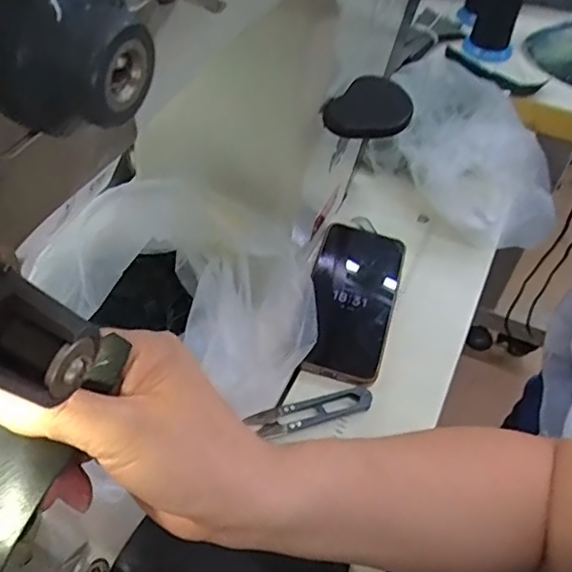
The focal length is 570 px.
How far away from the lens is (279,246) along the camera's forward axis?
40.6 centimetres

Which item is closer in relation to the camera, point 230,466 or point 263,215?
point 230,466

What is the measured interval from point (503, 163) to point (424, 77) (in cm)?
14.1

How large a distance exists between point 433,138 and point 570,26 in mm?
332

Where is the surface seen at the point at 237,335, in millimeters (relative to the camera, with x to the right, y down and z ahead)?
(-35, 35, 410)

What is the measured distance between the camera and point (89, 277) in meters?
0.323

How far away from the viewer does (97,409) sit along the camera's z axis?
221 millimetres

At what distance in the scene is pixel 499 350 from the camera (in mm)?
1384

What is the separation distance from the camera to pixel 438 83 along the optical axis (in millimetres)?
611

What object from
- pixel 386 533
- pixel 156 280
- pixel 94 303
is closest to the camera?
pixel 386 533

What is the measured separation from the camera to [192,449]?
22.7 cm

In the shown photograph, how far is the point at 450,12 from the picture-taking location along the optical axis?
29.68 inches

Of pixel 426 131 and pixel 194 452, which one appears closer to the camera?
pixel 194 452

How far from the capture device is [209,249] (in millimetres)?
423

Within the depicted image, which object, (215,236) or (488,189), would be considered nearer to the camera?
(215,236)

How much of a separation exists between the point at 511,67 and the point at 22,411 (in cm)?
67.1

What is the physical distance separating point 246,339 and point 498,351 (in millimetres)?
1123

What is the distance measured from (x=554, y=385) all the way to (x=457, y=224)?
337mm

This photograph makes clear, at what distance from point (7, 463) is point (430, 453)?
22.1cm

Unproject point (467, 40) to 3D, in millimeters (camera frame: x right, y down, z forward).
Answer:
(228, -309, 722)

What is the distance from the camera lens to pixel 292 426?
428 mm

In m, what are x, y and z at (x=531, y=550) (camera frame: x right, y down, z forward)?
(0.139, 0.150, 0.325)

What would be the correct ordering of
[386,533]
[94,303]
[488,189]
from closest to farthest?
[386,533] → [94,303] → [488,189]
